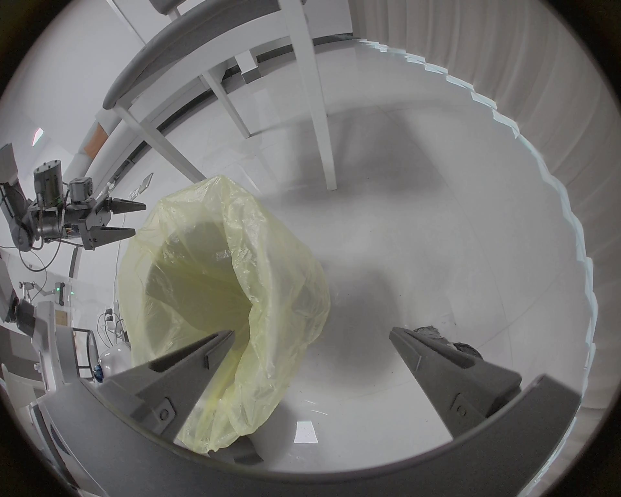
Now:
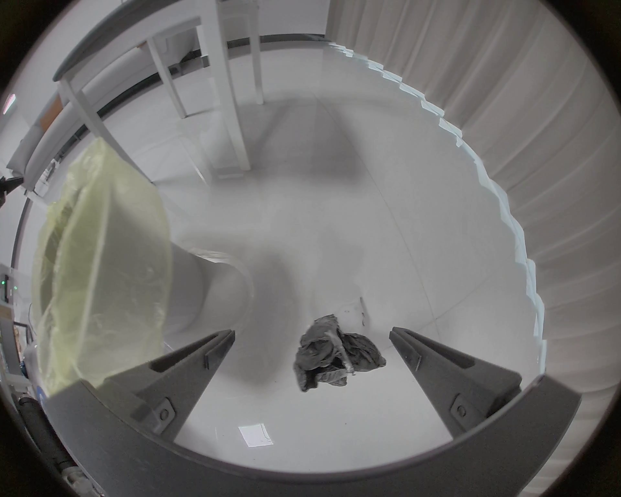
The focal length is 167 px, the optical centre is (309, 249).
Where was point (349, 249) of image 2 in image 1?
[438, 264]
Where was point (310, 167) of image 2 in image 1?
[392, 183]
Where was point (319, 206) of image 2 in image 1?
[407, 223]
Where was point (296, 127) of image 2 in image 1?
[367, 140]
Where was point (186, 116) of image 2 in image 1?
[250, 135]
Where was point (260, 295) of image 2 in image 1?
[362, 309]
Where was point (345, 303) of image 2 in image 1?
[436, 314]
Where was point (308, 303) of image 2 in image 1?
[405, 315]
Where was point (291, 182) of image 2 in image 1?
[378, 199]
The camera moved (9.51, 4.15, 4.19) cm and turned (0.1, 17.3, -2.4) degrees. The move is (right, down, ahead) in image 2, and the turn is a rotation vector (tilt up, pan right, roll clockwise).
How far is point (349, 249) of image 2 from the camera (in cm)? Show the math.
Match in image 1: (438, 264)
Lens distortion: too large to triangulate
Depth: about 34.4 cm
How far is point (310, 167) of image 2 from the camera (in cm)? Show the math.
Match in image 1: (392, 183)
Lens distortion: too large to triangulate
Depth: about 40.5 cm
